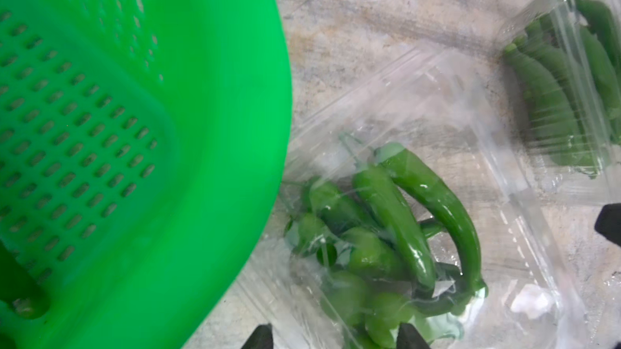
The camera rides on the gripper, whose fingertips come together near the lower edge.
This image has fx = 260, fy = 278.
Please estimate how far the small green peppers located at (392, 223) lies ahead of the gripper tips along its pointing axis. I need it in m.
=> The small green peppers located at (392, 223) lies ahead of the gripper tips, along the gripper axis, by 0.043 m.
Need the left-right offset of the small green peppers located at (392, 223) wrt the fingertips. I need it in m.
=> Centering the tool tip on the small green peppers located at (392, 223) calls for a sideways translation of 0.026 m to the right.
